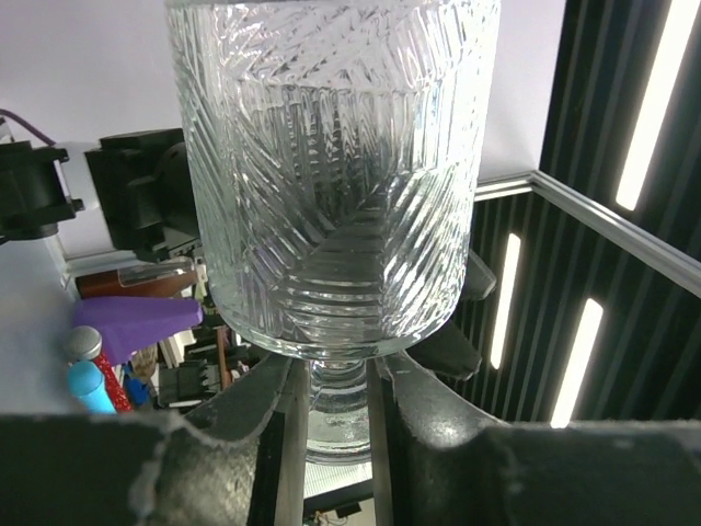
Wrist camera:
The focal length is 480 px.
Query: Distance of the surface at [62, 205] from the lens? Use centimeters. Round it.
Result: 43
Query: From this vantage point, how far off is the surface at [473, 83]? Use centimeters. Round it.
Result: 9
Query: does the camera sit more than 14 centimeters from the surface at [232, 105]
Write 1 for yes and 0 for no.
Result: 0
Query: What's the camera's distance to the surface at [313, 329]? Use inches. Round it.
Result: 4
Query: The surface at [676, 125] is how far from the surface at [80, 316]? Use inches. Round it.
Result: 92
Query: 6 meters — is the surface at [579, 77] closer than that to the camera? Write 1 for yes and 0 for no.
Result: 1
